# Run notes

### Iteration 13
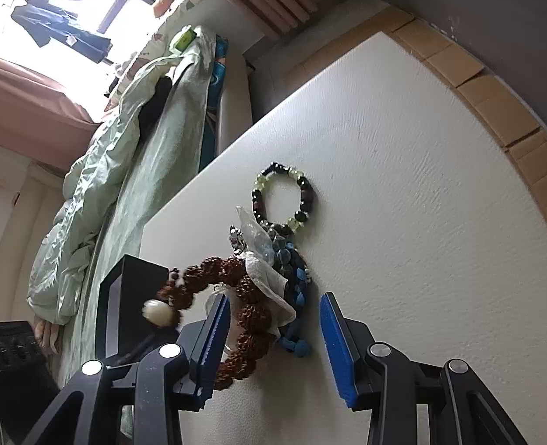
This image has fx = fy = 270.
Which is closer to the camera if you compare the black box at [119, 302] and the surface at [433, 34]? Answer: The black box at [119, 302] is closest.
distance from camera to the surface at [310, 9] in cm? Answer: That's 118.1 cm.
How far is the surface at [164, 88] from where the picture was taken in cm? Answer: About 76.2 cm.
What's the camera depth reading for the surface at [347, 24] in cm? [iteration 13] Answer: 104.3 cm from the camera.
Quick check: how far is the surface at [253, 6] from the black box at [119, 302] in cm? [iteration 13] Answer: It comes to 159.3 cm.

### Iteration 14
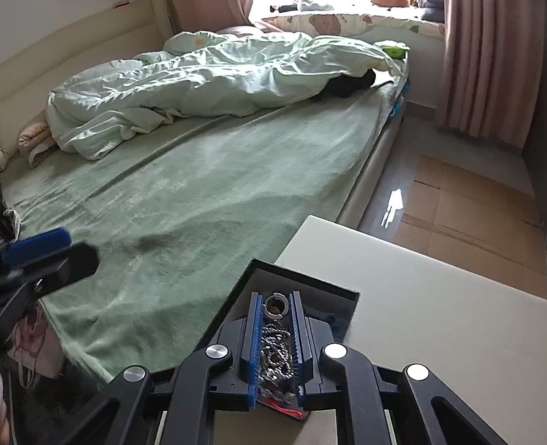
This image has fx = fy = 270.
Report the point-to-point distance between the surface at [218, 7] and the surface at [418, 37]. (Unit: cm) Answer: Best guess: 138.7 cm.

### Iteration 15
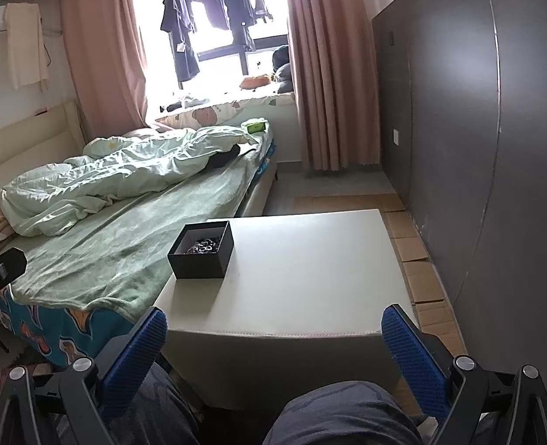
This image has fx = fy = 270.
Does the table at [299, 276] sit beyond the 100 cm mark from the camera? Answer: no
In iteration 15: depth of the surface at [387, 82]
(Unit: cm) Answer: Its depth is about 148.2 cm.
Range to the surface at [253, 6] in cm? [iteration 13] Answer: I'd estimate 115.2 cm.
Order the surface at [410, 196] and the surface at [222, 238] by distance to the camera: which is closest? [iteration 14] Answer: The surface at [222, 238] is in front.
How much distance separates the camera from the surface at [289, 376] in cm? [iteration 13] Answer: 14.9 cm, roughly.
